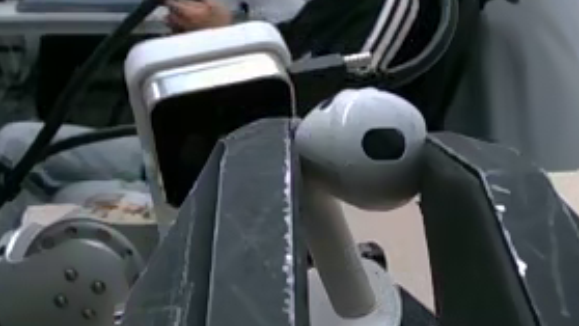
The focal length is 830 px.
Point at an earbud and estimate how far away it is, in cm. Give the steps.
Position in the image: (364, 138)
Endpoints: (362, 90), (362, 208)
Size in the image = 208 - 90 = 118 px
True size ≈ 1.4 cm
Depth = focal length · true size / size in the image = 830 · 1.4 / 118 = 9.8 cm
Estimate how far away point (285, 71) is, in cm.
24.2
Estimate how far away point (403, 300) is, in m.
0.234
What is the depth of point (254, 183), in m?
0.080
